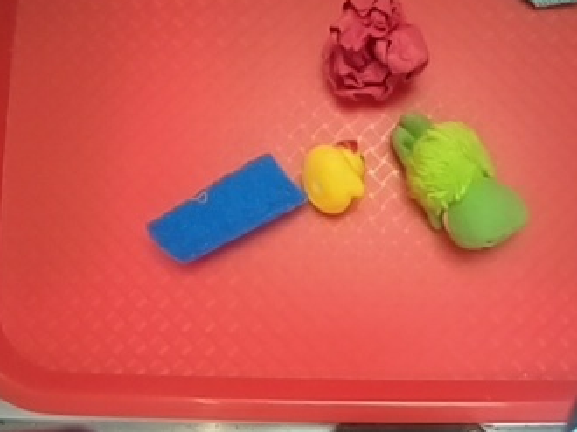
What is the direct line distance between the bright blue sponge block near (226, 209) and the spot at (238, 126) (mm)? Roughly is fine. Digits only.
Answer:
47
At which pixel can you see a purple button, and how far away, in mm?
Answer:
Purple button not visible.
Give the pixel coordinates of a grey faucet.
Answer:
Can't see any grey faucet.
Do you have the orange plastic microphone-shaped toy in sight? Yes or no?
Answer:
No.
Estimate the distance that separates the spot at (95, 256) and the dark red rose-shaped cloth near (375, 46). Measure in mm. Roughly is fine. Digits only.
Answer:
173
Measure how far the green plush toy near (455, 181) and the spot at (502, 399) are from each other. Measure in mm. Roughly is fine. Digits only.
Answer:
106
